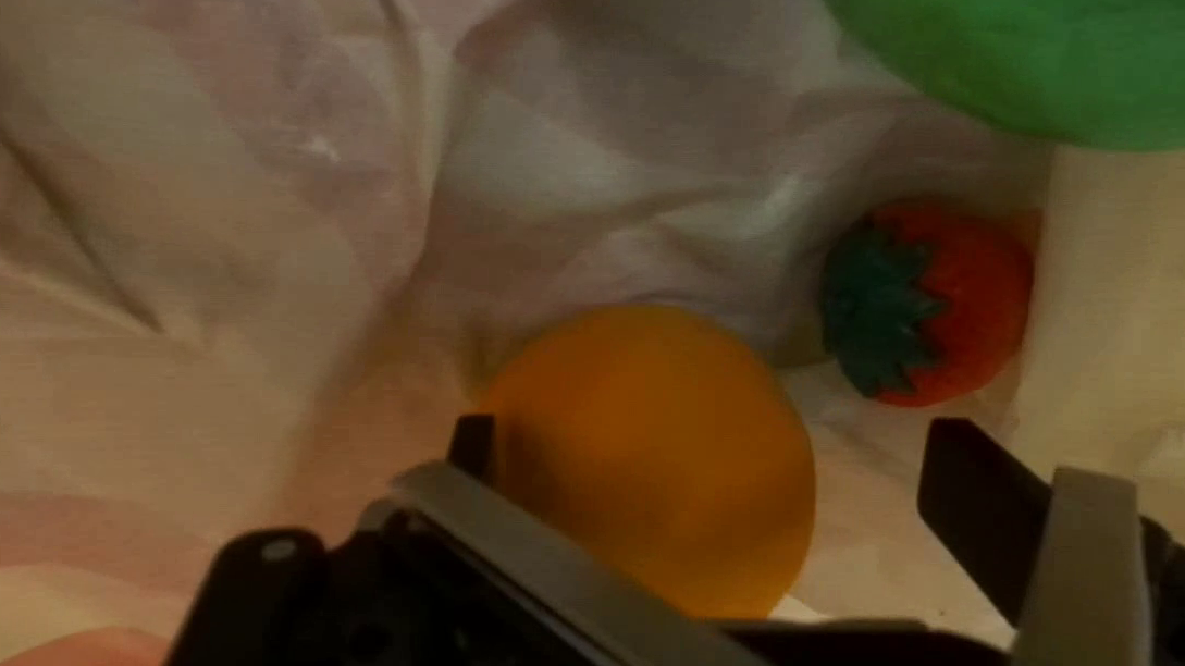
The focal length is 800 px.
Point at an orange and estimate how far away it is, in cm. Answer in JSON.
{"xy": [667, 481], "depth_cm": 14.7}
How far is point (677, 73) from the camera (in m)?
0.14
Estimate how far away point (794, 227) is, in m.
0.17
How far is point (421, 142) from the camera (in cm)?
13.9
